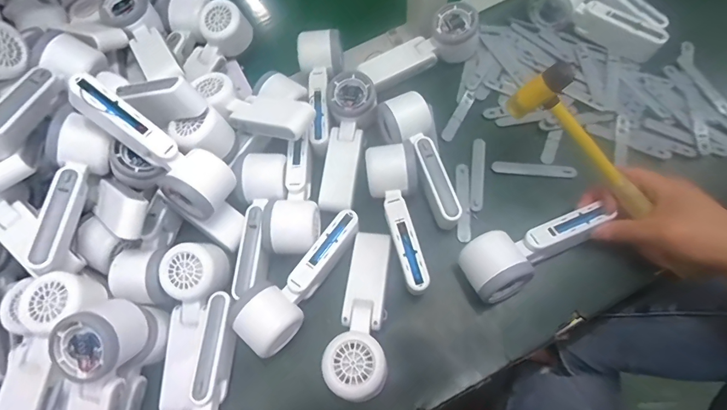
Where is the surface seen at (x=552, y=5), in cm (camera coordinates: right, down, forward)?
(24.6, -25.9, 53.1)

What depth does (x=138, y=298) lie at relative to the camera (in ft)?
1.36

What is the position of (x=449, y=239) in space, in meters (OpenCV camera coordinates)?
(0.096, 0.038, 0.457)

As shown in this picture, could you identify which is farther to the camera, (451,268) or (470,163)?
(470,163)

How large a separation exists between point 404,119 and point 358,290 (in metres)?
0.20

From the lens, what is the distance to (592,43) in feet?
1.75

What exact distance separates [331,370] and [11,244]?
1.146 ft

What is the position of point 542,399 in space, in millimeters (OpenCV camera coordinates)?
(234, 254, 533)

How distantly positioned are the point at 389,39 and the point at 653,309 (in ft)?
1.56

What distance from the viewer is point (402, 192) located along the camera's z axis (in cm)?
44.6

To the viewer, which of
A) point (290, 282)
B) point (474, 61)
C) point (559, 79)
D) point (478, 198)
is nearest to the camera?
point (559, 79)

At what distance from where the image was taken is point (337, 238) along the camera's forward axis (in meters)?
0.43

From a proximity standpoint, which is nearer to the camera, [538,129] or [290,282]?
[290,282]

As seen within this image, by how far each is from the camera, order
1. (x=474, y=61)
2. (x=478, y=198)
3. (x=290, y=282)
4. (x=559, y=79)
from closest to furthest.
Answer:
(x=559, y=79)
(x=290, y=282)
(x=478, y=198)
(x=474, y=61)

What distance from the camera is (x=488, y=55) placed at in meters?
0.54

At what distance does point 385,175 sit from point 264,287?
0.570 ft

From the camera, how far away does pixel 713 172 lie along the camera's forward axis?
18.65 inches

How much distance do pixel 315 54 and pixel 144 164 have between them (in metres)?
0.24

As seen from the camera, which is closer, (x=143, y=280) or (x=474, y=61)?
(x=143, y=280)

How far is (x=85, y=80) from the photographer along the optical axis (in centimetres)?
36.2

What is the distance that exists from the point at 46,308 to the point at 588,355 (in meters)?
0.60

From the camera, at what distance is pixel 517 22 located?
556mm

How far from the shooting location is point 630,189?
39.6cm
